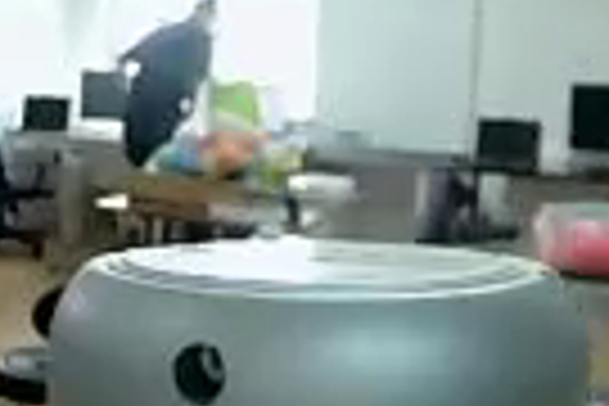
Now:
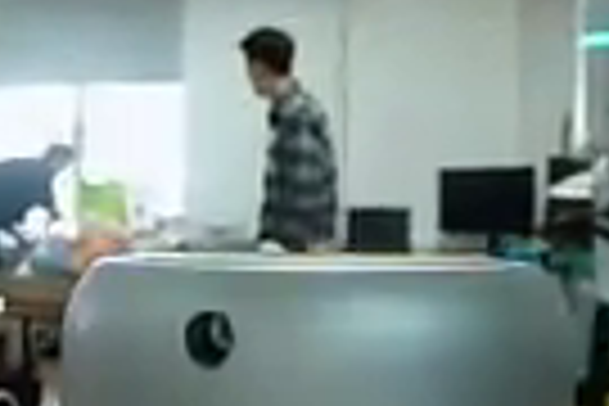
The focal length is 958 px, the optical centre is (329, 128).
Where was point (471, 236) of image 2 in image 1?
[600, 156]
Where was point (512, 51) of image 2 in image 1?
out of view
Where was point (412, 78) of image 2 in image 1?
out of view
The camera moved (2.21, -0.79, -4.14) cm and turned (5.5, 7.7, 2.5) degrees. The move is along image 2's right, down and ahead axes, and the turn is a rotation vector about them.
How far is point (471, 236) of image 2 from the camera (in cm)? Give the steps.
Match in image 1: (600, 156)
Lens distortion: too large to triangulate
Estimated depth ~ 484.9 cm
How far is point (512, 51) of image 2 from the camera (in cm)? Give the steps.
Match in image 1: out of view, so can't triangulate
Estimated depth ~ 514.4 cm
